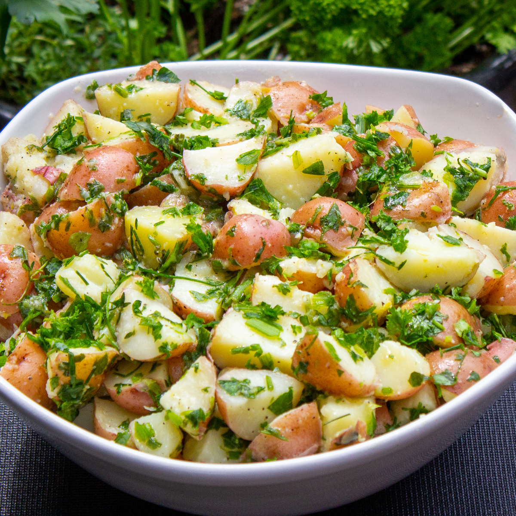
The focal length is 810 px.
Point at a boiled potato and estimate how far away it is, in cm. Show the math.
Pixel: (428, 263)
Edge pixels: (376, 262), (480, 262)
Apparent span = 480 - 376 = 104 px
Physical span: about 4.8 cm
Distance from the camera = focal length * physical span / apparent span = 810 * 4.8 / 104 = 37.4 cm
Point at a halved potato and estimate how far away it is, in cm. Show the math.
Pixel: (253, 343)
Edge pixels: (211, 342), (296, 345)
Apparent span = sqrt((296 - 211)^2 + (345 - 342)^2) = 85 px
Physical span: about 3.6 cm
Distance from the camera = focal length * physical span / apparent span = 810 * 3.6 / 85 = 34.3 cm
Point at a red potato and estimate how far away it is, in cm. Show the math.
Pixel: (81, 226)
Edge pixels: (35, 222), (124, 234)
Apparent span = sqrt((124 - 35)^2 + (234 - 222)^2) = 90 px
Physical span: about 4.3 cm
Distance from the camera = focal length * physical span / apparent span = 810 * 4.3 / 90 = 38.7 cm
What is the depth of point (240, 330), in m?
0.35
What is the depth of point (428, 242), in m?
0.37
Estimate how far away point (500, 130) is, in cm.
46.5
